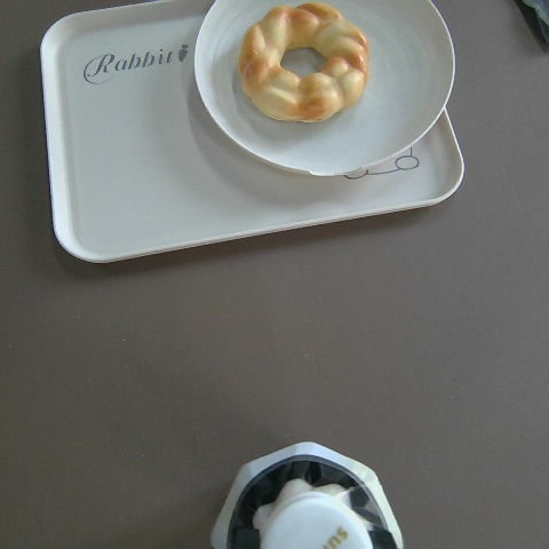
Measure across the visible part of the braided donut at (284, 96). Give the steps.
Actual span ≈ 9.7 cm
Edge pixels: (239, 62), (367, 62)
Apparent span = 367 - 239 = 128 px
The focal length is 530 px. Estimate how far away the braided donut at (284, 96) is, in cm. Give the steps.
Distance from the camera = focal length · actual span / apparent span = 530 · 9.7 / 128 = 40.2 cm
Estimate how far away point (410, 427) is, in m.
0.35
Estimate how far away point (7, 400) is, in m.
0.35
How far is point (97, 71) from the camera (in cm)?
43.2
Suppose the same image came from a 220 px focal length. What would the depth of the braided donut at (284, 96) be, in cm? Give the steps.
Distance from the camera = focal length · actual span / apparent span = 220 · 9.7 / 128 = 16.7 cm
